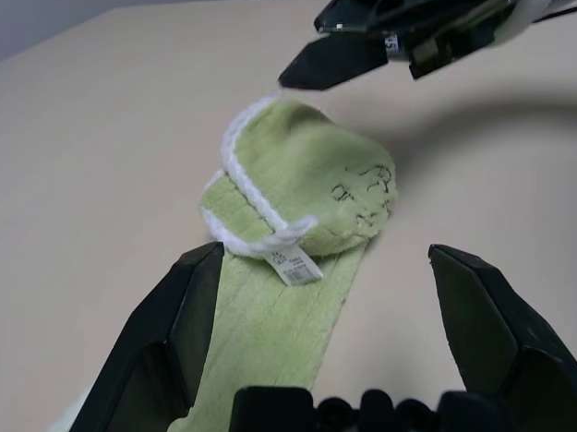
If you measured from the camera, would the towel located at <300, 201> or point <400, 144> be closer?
the towel located at <300, 201>

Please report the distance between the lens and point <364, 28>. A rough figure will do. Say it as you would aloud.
seven inches

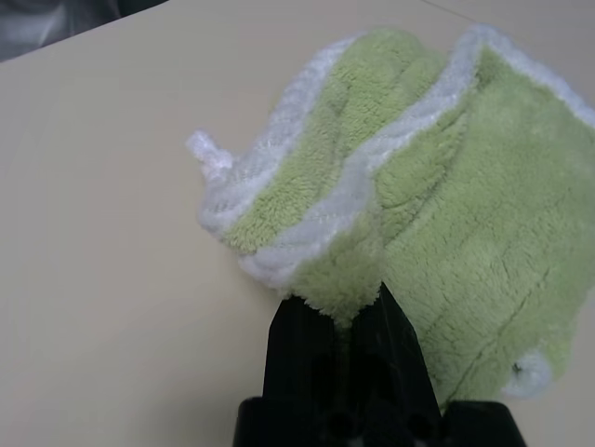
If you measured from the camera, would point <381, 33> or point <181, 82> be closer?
point <381, 33>

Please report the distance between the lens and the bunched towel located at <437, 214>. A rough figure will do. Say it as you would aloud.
four inches

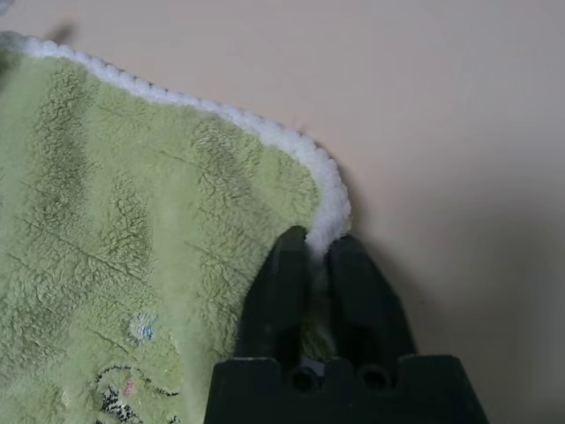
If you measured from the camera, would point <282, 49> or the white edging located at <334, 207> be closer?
the white edging located at <334, 207>

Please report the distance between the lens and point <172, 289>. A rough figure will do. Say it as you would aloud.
five inches

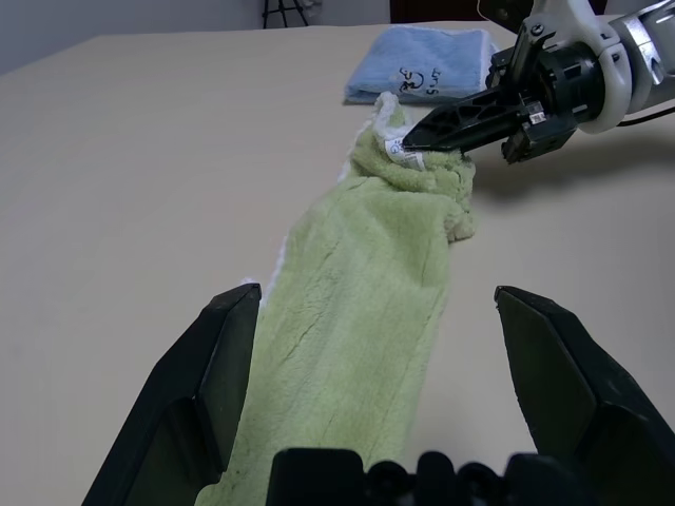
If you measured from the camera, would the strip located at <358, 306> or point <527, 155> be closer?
the strip located at <358, 306>

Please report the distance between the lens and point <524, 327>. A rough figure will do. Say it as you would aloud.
four inches

